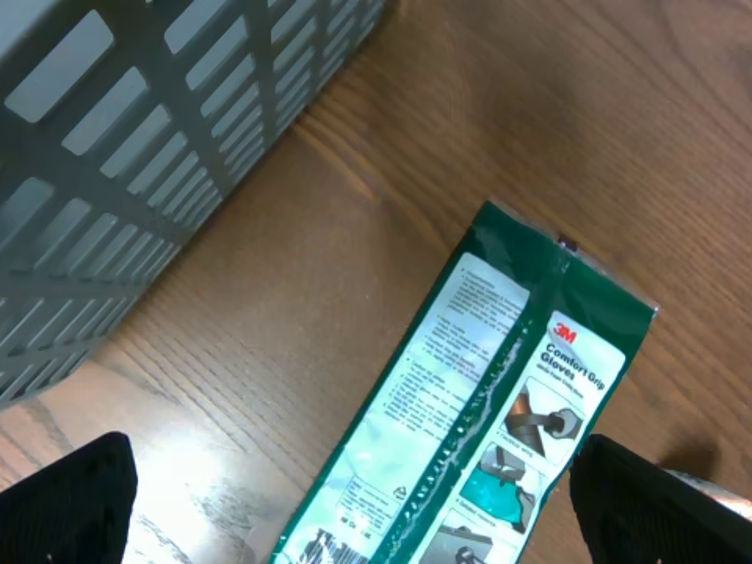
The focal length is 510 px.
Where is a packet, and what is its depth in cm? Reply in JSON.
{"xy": [511, 359], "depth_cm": 32.8}
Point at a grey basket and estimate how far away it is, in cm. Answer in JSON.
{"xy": [27, 206], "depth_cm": 12.7}
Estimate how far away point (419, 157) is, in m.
0.350
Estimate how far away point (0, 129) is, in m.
0.099
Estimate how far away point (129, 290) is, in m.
0.266
